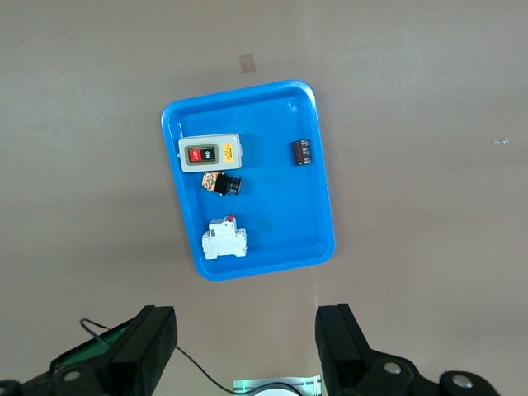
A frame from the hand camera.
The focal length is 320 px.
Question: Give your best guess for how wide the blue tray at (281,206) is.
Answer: about 10.3 inches

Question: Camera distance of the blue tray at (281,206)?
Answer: about 23.6 inches

